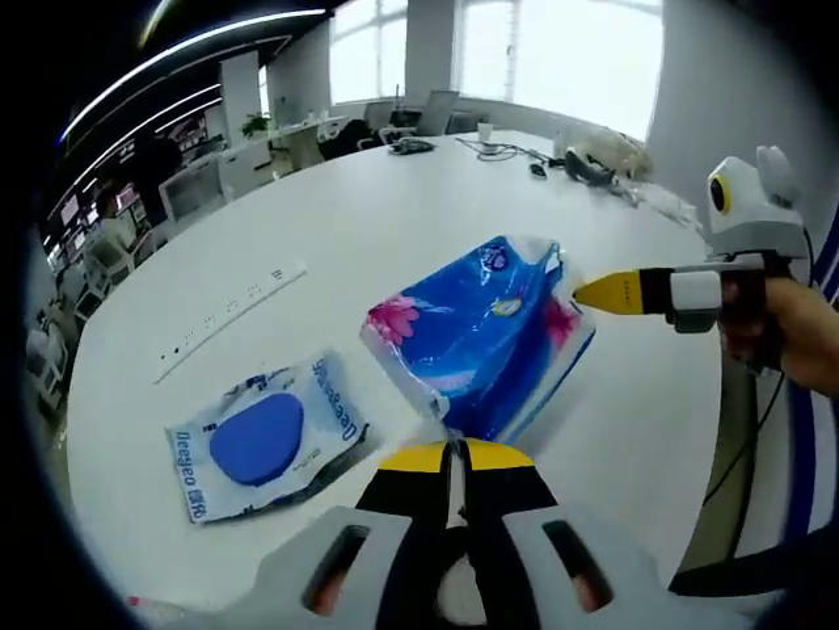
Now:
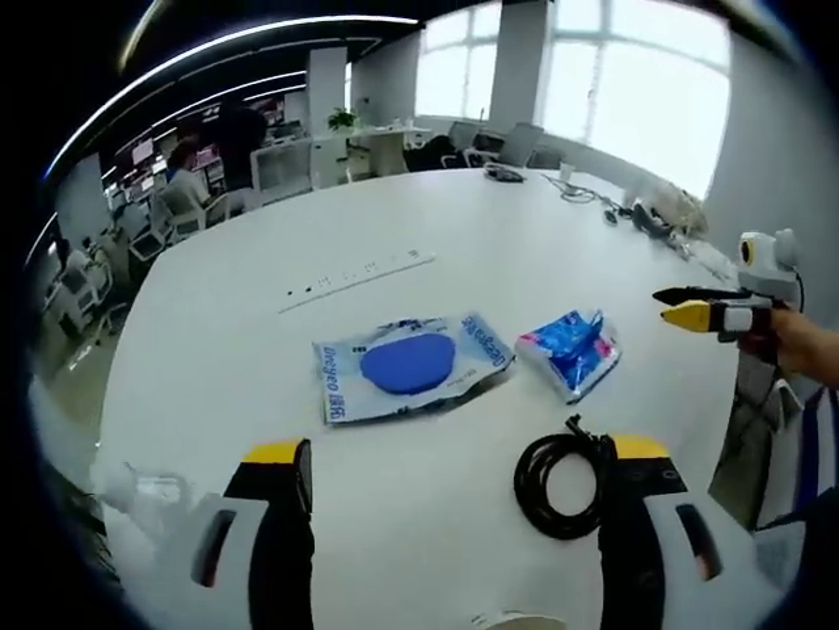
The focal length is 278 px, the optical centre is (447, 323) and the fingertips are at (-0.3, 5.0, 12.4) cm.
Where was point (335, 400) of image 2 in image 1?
[194, 496]
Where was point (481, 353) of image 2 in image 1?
[330, 419]
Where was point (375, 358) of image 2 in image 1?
[223, 440]
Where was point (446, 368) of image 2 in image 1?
[293, 444]
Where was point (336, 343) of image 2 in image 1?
[187, 424]
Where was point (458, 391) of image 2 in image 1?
[303, 482]
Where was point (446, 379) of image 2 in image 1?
[292, 462]
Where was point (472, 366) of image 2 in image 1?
[317, 443]
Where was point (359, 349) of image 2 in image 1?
[210, 427]
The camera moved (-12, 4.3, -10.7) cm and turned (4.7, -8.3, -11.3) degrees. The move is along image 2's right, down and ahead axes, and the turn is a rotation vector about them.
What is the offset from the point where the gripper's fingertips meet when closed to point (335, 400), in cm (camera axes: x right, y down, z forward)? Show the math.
Match in image 1: (194, 496)
Lens distortion: too large to triangulate
Estimated depth ≈ 26.1 cm
Right of the camera ≈ -11.4 cm
Down from the camera ≈ 7.8 cm
Offset = (right, down, depth) - fingertips = (-11.4, 7.8, 26.1) - (-0.3, 5.0, 12.4) = (-11.1, 2.8, 13.7) cm
If I closed now, would that point be between the fingertips? no
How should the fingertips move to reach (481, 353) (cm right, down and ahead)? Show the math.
Match in image 1: (330, 419)
Lens distortion: too large to triangulate
Estimated depth ≈ 31.8 cm
Right of the camera = (x - centre x) × depth / focal length = (481 - 447) × 31.8 / 278 = 3.9 cm
Down from the camera = (y - centre y) × depth / focal length = (353 - 323) × 31.8 / 278 = 3.4 cm
Offset = (right, down, depth) - fingertips = (3.9, 3.4, 31.8) - (-0.3, 5.0, 12.4) = (4.2, -1.6, 19.4) cm
If I closed now, would that point be between the fingertips? no
